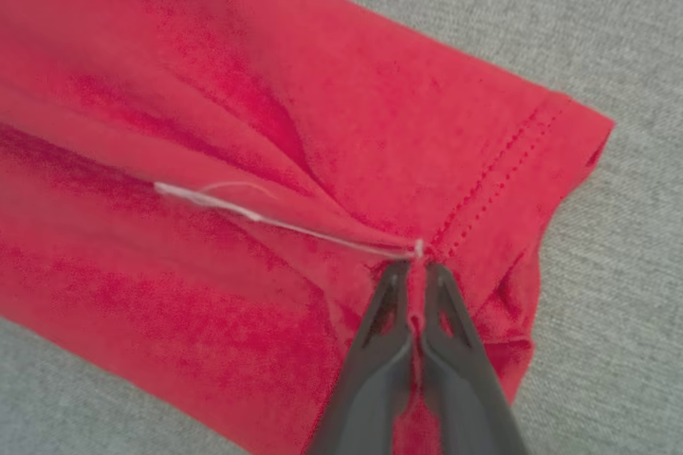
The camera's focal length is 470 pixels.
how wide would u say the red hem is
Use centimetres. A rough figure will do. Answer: Best guess: 2 cm.
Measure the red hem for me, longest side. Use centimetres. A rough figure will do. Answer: Around 5 cm, longest side.
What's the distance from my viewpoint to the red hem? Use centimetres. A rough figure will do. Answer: 11 cm or so.
